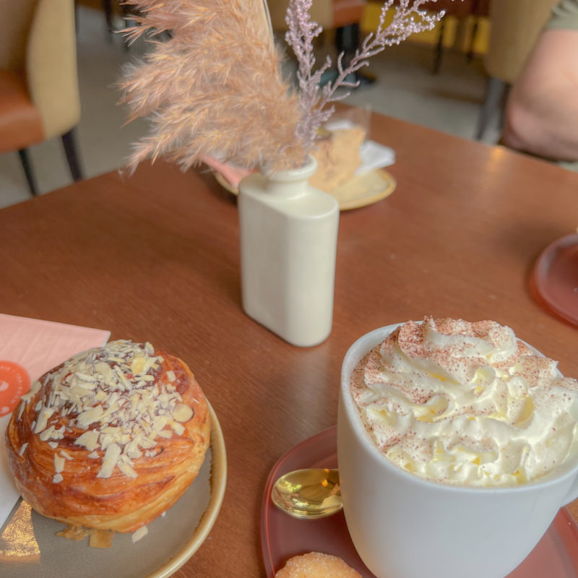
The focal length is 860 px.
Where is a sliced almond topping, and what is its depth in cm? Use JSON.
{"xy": [109, 461], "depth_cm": 43.0}
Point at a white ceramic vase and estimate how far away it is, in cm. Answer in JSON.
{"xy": [289, 253], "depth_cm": 53.6}
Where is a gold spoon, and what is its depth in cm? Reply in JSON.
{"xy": [308, 493], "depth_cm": 46.5}
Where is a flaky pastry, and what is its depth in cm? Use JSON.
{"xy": [110, 437], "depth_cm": 43.4}
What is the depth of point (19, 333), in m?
0.558
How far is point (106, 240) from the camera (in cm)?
66.9
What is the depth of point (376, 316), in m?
0.593
